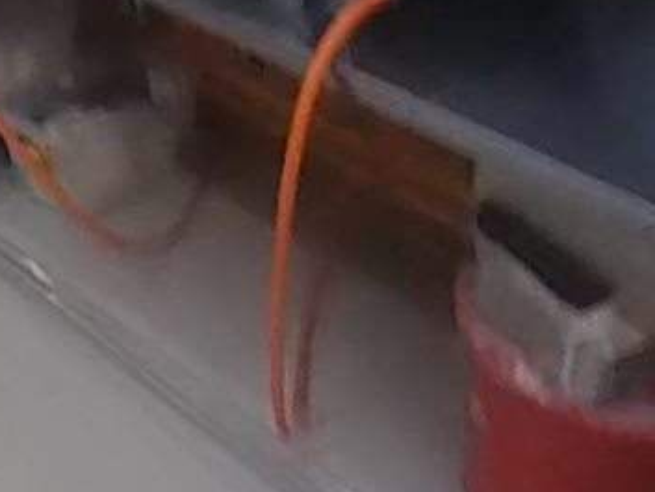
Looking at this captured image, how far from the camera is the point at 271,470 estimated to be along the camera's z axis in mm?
1926

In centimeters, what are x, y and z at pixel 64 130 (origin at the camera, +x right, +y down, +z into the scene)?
(-62.4, -27.3, 260.3)

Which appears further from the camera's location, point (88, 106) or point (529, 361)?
point (88, 106)

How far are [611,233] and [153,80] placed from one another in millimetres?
1449

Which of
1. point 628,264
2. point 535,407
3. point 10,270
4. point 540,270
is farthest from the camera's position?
point 10,270

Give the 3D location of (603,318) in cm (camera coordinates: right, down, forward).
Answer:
(35.4, 9.2, 142.2)

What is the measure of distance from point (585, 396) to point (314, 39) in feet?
2.003

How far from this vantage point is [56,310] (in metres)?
2.433

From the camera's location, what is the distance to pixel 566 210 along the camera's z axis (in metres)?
1.388

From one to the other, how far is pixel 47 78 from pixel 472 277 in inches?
52.70

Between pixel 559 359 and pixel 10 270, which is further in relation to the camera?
pixel 10 270

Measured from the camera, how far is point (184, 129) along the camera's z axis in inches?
100.42

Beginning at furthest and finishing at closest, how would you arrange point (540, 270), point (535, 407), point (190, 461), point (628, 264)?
point (190, 461)
point (535, 407)
point (540, 270)
point (628, 264)

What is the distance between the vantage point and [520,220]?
4.790 ft

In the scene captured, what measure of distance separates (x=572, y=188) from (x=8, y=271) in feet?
5.038

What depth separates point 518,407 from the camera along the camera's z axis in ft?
5.485

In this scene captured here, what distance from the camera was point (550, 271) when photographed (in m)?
1.448

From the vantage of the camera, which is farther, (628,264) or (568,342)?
(568,342)

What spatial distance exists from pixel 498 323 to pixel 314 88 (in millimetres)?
489

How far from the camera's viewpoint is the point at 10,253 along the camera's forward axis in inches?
99.18

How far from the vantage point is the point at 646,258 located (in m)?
1.299

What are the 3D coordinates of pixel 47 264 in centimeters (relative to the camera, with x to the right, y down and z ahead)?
(-66.8, 4.4, 262.6)

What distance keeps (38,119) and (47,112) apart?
0.028m
